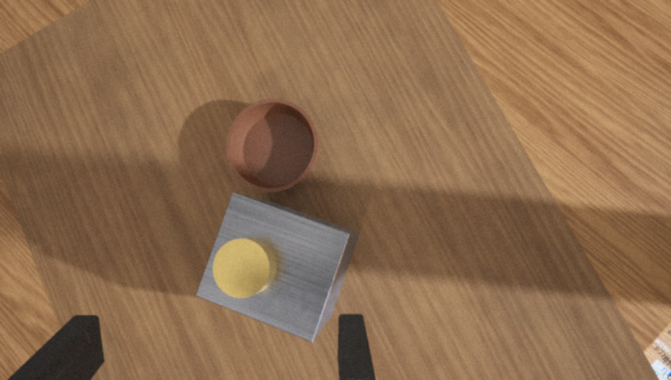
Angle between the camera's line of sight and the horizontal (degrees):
81
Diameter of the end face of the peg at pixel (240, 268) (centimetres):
3.0
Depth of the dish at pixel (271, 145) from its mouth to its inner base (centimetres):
1.6
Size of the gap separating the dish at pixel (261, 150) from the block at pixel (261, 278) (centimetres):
0.5
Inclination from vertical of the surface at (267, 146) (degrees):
90
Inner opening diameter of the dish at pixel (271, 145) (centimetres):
5.8
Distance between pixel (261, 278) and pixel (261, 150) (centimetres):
11.4
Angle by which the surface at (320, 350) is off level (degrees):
0
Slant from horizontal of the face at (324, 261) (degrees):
0
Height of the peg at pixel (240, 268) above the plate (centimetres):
1.3
